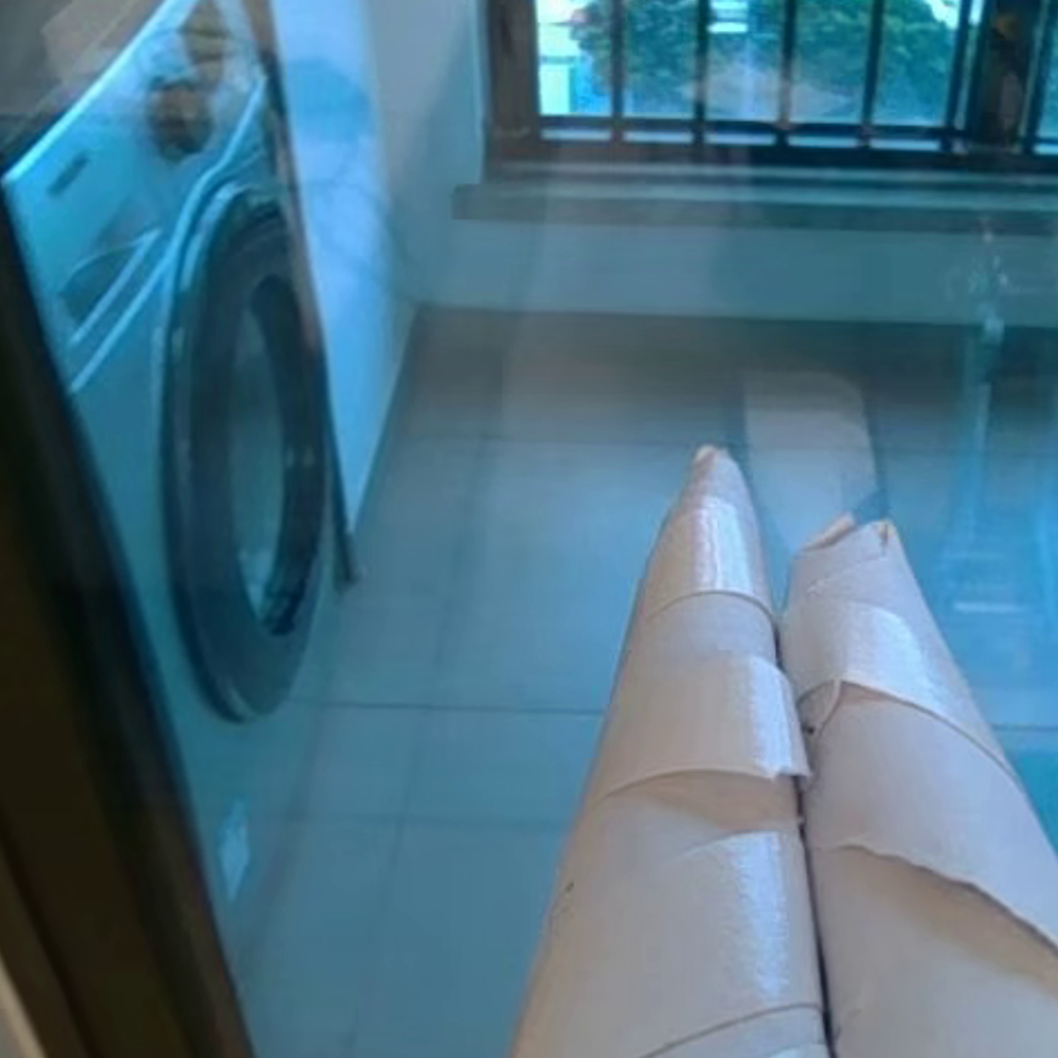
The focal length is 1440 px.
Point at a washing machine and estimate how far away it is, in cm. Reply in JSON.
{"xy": [153, 200], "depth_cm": 59.9}
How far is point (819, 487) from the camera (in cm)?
68.7
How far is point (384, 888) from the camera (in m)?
0.909
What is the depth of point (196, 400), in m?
0.667
